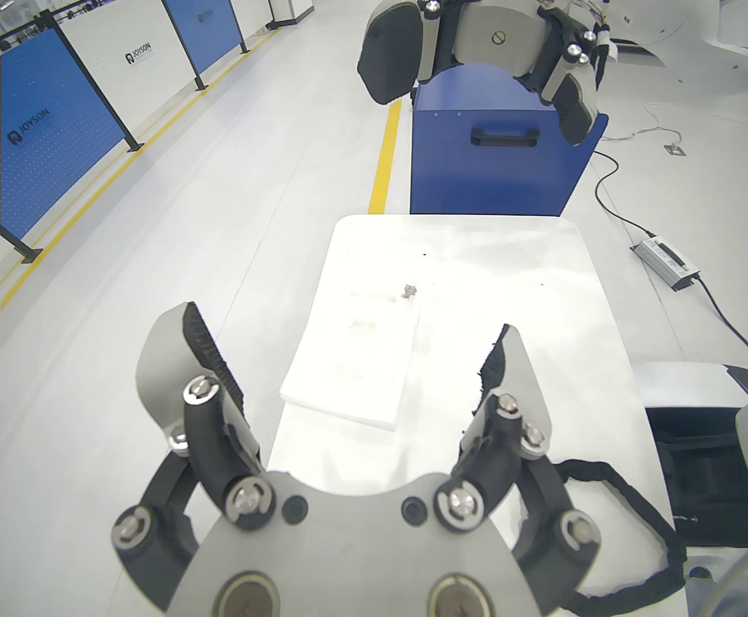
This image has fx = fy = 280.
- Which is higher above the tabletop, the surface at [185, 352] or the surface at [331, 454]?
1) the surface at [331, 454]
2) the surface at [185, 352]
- 2
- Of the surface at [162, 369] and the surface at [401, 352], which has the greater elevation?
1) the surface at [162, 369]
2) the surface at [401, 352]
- 1
